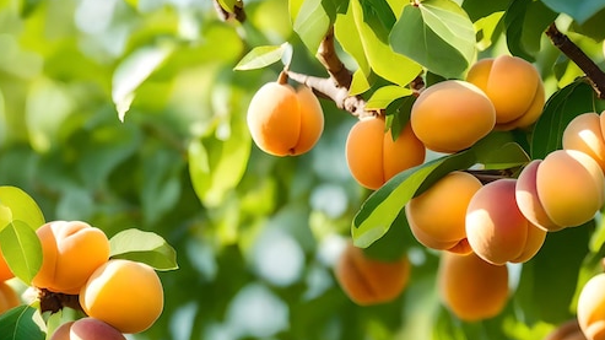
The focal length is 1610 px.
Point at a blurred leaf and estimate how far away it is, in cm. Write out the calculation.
Location: (436, 36)
Edge pixels: (400, 17), (474, 57)
Apparent size = √((474 − 400)² + (57 − 17)²) = 84 px
Real size ≈ 4.5 cm
Distance from the camera = focal length × real size ÷ apparent size = 1610 × 4.5 ÷ 84 = 86.2 cm
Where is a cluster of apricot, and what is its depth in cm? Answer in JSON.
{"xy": [60, 274], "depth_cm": 90.1}
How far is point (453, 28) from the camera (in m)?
0.88
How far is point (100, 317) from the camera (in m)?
0.90
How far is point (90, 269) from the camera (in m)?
0.91
